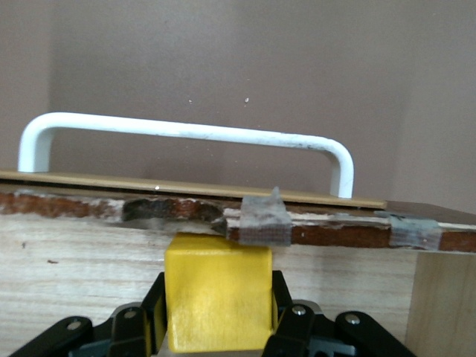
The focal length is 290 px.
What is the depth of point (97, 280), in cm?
17.4
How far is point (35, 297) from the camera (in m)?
0.172
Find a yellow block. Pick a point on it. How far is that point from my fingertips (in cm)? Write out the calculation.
Where the fingertips would meet: at (220, 284), depth ≈ 16.4 cm
Yellow block: at (217, 294), depth ≈ 13.1 cm
Forward = object depth − fingertip depth = 13.1 − 16.4 = -3.3 cm
Right of the fingertips ≈ 0.1 cm
Down from the fingertips ≈ -0.8 cm
Total distance = √(forward² + right² + down²) = √((-3.3)² + 0.1² + (-0.8)²) = 3.4 cm
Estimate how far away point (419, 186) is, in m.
0.303
